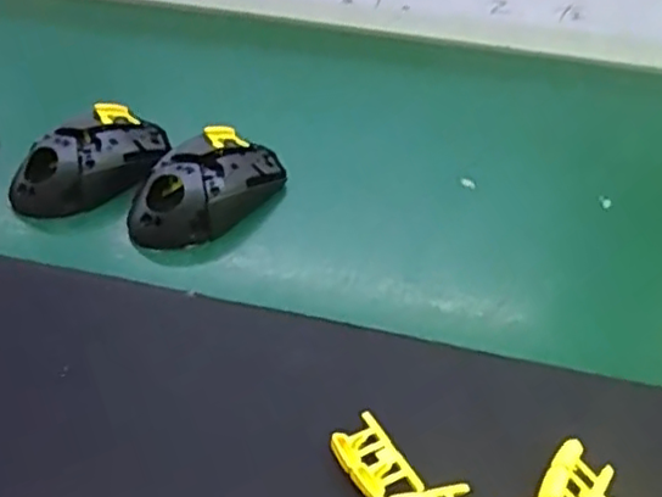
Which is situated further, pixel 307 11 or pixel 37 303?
pixel 307 11

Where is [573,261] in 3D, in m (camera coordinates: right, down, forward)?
(0.220, 0.012, 0.711)

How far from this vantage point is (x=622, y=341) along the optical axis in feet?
2.42

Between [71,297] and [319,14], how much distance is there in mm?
438

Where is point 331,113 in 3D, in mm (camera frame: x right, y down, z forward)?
(0, -114, 650)

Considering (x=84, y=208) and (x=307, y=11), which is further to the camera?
(x=307, y=11)

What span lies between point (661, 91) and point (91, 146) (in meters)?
0.47

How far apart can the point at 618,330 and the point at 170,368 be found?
0.48 metres

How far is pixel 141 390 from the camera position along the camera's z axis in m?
0.41

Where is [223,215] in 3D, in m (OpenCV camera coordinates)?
(-0.069, -0.022, 0.486)

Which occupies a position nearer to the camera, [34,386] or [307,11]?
[34,386]

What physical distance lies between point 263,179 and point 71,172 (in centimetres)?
12.8

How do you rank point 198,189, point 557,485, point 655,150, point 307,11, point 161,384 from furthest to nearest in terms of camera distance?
point 307,11 > point 655,150 > point 198,189 > point 161,384 > point 557,485

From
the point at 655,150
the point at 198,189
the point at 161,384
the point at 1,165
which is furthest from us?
the point at 655,150

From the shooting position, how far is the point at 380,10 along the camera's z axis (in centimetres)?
76.5

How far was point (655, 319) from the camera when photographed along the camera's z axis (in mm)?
732

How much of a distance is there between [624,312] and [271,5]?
1.465 feet

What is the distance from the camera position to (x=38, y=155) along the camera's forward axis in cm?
50.5

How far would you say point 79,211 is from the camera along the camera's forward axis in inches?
19.86

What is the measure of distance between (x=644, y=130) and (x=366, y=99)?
0.786 ft

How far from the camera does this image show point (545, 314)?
0.72 meters

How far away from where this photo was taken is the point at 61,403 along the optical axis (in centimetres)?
40.3

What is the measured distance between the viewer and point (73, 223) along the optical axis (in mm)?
497
